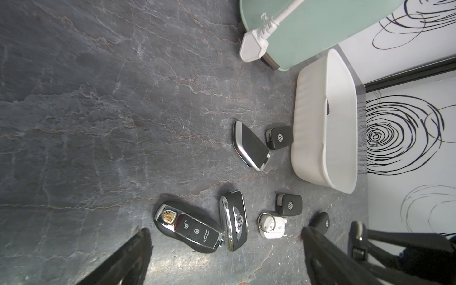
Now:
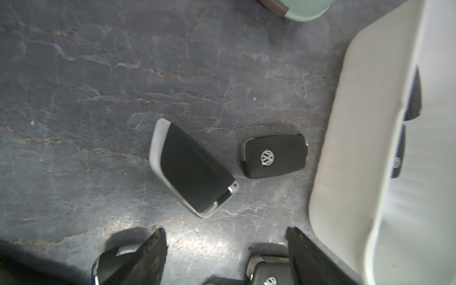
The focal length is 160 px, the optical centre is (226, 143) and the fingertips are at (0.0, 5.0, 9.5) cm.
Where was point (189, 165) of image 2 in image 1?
[252, 143]
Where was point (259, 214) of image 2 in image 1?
[276, 171]
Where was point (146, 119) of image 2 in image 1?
[227, 122]
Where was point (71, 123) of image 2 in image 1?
[198, 126]
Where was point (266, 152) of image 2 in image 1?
[279, 134]
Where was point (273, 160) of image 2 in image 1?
[282, 139]
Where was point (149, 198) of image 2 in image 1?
[232, 165]
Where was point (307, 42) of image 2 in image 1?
[282, 79]
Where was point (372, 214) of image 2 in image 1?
[322, 141]
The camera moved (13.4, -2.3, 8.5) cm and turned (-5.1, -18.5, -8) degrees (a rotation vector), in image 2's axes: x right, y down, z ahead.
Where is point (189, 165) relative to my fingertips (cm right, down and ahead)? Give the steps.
Match in image 1: (252, 143)
Lens distortion: small
Without the rotation = (252, 143) rotated by (5.1, 18.5, 8) degrees = (311, 136)
Parallax in x = 311 - 189 = 122 px
Pixels from centre = 311 - 226 = 85 px
Depth = (focal length * move right - pixels from centre * move ahead) / parallax = (160 * 13.4 - 85 * 8.5) / 122 = (2144 - 722.5) / 122 = 1421.5 / 122 = 11.7 cm
Right of the camera ≈ -2.7 cm
Down from the camera ≈ 1.4 cm
From the fingertips = (right, down, depth) - fingertips = (-2.7, 1.4, 11.7) - (0.0, 5.0, 9.5) = (-2.7, -3.6, 2.2) cm
Between the fingers? no
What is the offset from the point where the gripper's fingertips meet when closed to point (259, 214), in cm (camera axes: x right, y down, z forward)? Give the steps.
Match in image 1: (276, 171)
Lens distortion: small
Without the rotation = (276, 171) rotated by (5.1, 18.5, 8) degrees = (336, 172)
Parallax in x = 336 - 259 = 77 px
Pixels from centre = 336 - 226 = 110 px
Depth = (focal length * move right - pixels from centre * move ahead) / parallax = (160 * 13.4 - 110 * 8.5) / 77 = (2144 - 935) / 77 = 1209 / 77 = 15.7 cm
Right of the camera ≈ 3.2 cm
Down from the camera ≈ 6.4 cm
From the fingertips = (right, down, depth) - fingertips = (3.2, 6.4, 15.7) - (0.0, 5.0, 9.5) = (3.2, 1.4, 6.2) cm
Between the fingers? no
